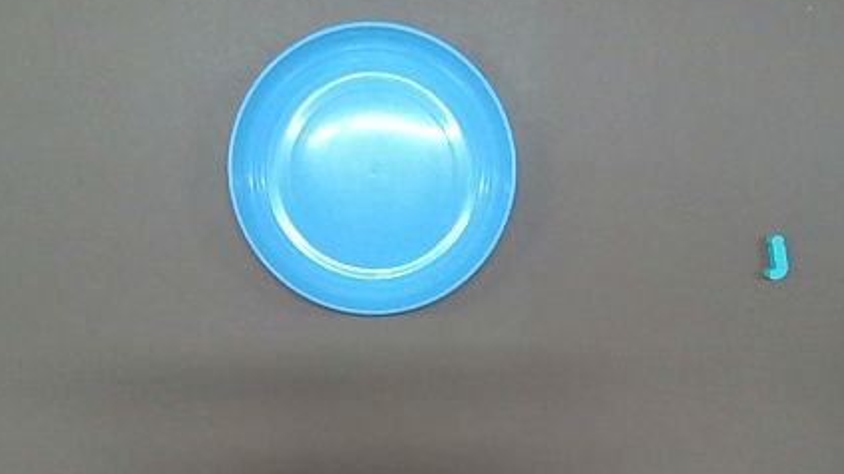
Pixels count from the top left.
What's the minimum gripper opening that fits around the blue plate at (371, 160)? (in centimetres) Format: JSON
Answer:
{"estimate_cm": 19.6}
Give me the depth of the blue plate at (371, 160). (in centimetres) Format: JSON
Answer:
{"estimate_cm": 54.5}
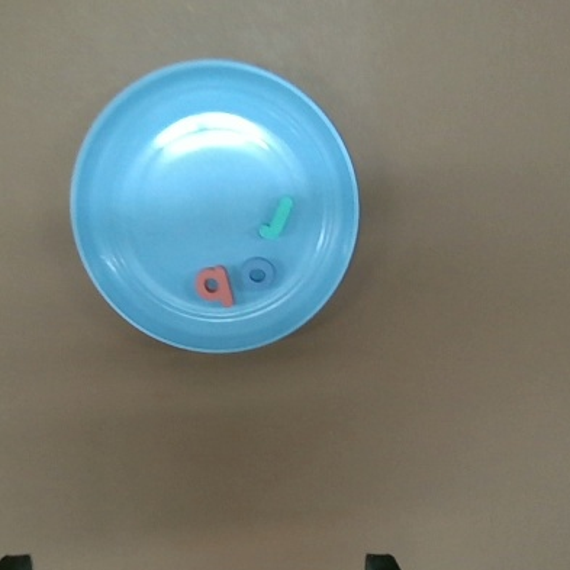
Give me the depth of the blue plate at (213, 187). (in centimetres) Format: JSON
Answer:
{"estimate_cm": 39.5}
